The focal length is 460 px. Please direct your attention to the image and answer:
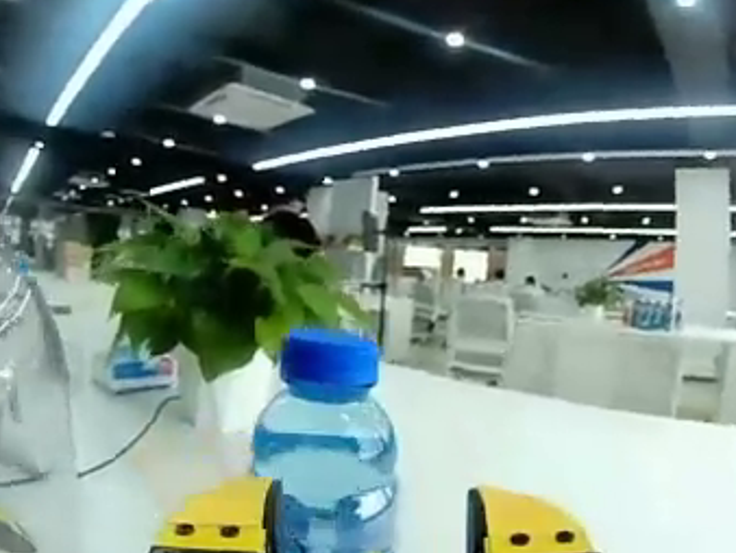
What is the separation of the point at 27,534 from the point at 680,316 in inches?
134.83

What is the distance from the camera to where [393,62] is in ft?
10.961

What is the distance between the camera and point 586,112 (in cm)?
353.7

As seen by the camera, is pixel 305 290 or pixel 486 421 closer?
pixel 305 290

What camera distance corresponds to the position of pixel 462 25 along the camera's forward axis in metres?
2.790

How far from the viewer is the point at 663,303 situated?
266.6 cm

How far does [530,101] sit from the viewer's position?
3616 millimetres

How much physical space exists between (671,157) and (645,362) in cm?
443.1

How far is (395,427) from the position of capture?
28.33 inches

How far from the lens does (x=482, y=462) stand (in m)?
0.579

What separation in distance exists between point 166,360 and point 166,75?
371.2cm

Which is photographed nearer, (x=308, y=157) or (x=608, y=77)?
(x=608, y=77)

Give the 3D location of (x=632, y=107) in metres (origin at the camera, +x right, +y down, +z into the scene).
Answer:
(2.275, -1.439, 3.290)

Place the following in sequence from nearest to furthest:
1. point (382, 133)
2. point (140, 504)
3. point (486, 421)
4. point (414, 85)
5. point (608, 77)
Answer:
1. point (140, 504)
2. point (486, 421)
3. point (608, 77)
4. point (414, 85)
5. point (382, 133)

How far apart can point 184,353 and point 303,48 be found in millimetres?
3255

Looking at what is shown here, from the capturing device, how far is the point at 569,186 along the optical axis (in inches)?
190.74

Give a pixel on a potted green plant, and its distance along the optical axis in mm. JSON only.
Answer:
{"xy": [218, 295], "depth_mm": 561}

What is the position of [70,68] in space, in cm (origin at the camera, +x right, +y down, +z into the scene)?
(-266.3, -182.3, 315.5)

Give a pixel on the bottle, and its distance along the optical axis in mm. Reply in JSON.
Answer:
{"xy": [327, 523], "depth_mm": 157}
